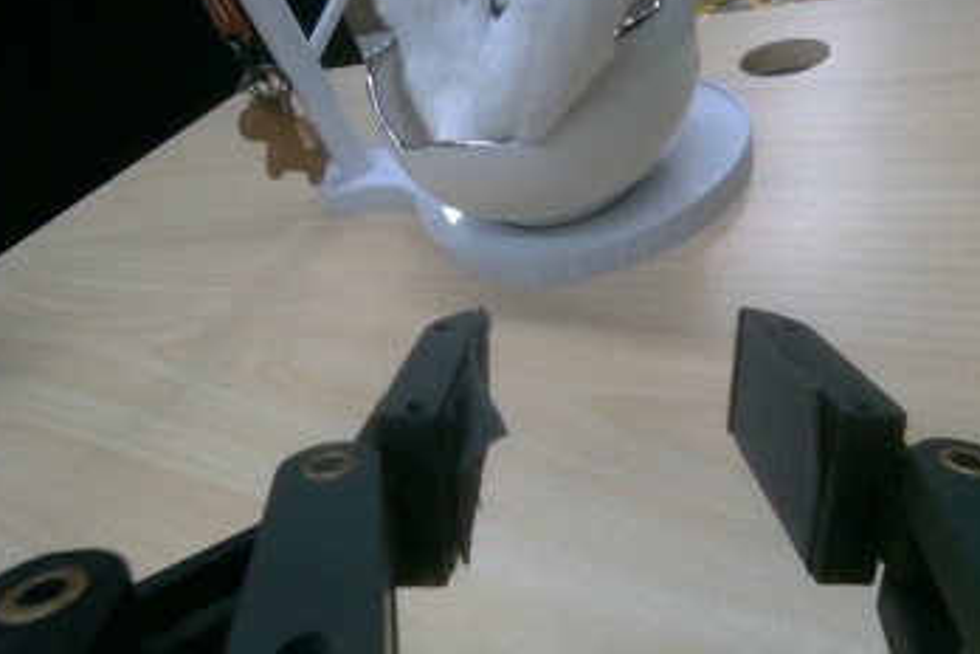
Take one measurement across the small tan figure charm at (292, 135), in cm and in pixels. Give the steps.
True size ≈ 3.1 cm
Endpoints: (266, 155), (309, 124)
Apparent size = √((309 - 266)² + (155 - 124)²) = 53 px
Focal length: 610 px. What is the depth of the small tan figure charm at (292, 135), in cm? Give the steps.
Distance from the camera = focal length × true size / apparent size = 610 × 3.1 / 53 = 35.7 cm
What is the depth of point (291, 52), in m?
0.32
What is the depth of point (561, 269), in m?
0.25
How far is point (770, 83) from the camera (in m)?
0.34
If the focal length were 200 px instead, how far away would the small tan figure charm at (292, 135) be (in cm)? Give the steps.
Distance from the camera = focal length × true size / apparent size = 200 × 3.1 / 53 = 11.7 cm
